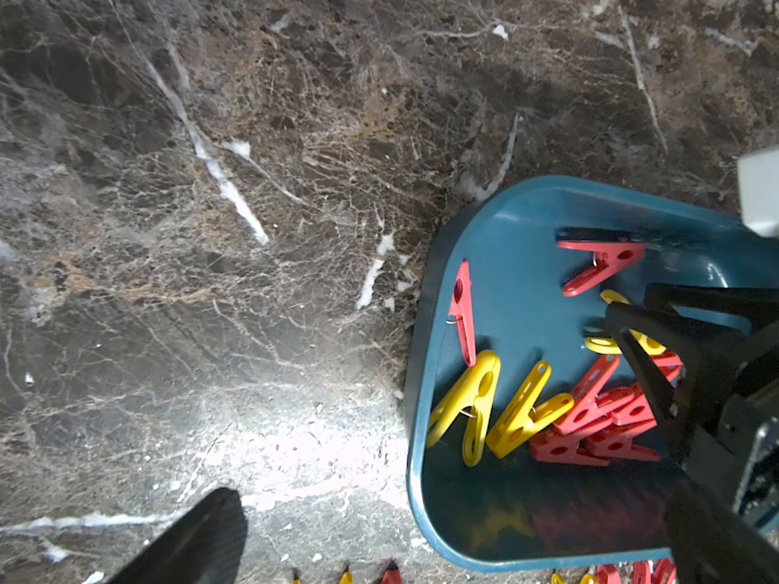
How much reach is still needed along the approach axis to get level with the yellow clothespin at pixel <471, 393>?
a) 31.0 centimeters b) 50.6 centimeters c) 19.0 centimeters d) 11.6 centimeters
d)
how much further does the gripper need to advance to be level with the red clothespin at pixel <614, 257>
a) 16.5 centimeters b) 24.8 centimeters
a)
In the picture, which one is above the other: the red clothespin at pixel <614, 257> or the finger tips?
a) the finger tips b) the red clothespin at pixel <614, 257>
b)
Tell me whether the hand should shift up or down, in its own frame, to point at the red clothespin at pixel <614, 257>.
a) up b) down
b)
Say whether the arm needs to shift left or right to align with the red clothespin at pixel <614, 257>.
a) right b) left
a)
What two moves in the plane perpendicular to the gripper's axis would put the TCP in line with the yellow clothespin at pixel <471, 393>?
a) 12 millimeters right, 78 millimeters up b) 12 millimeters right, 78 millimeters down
b)
